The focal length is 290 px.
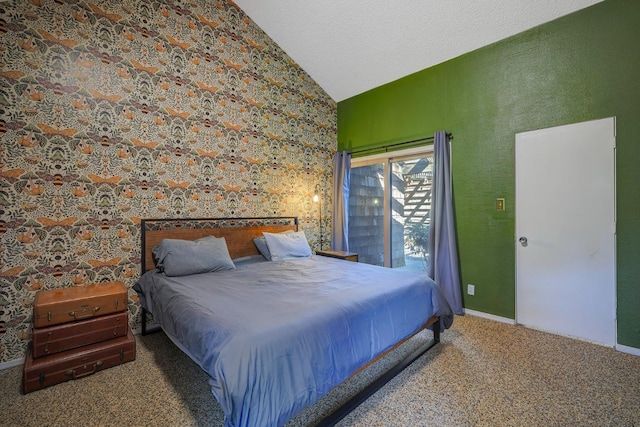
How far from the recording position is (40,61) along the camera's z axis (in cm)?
242

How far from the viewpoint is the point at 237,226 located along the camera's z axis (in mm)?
3617

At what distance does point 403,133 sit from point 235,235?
2613mm

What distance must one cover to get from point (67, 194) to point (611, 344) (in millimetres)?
4943

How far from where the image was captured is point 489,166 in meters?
3.26

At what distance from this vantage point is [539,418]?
1688 millimetres

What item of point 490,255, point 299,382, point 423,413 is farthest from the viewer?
point 490,255

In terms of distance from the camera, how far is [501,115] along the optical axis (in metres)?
3.17

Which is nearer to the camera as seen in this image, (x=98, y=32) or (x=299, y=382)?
(x=299, y=382)

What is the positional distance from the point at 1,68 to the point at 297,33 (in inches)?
117

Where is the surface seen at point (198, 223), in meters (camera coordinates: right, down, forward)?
(-1.39, 0.11, 3.31)

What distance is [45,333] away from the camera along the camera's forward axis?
2.02m

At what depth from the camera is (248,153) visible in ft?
12.3

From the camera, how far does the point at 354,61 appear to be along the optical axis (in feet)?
13.1

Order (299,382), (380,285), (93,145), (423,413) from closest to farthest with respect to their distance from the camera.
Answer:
(299,382) < (423,413) < (380,285) < (93,145)

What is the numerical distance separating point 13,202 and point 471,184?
4.36 metres

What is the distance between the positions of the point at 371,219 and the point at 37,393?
12.9 feet

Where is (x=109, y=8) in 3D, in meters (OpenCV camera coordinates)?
(-1.99, -1.94, 2.75)

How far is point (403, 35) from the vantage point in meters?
3.39

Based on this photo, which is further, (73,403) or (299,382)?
(73,403)

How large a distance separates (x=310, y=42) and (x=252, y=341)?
3.86 metres

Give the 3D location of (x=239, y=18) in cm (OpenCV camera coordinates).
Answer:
(-103, -250, 371)

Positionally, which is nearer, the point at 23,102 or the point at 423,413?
the point at 423,413
